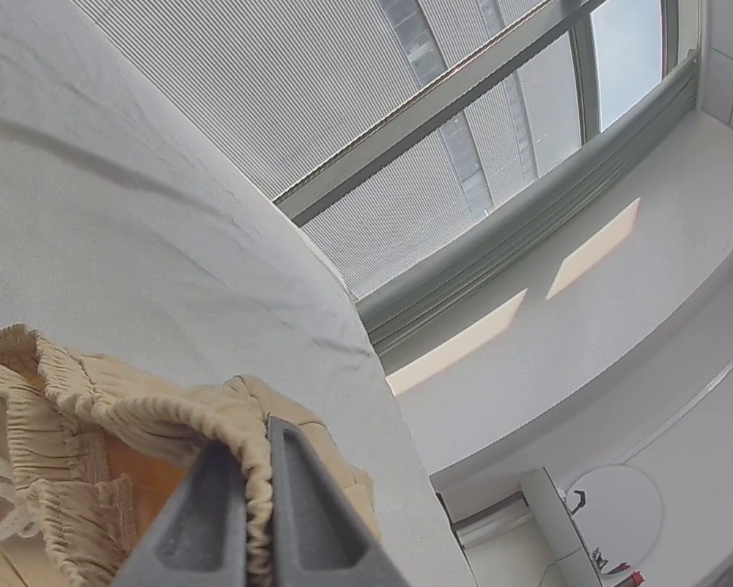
In this picture, how far from the camera is pixel (481,340)? Round it. Answer: about 2.2 meters
Where along the depth axis is pixel (586,277), counting from the camera? Round it. Answer: about 2.1 meters
Tell me if pixel (227,50) is farther away than pixel (567,114). Answer: no
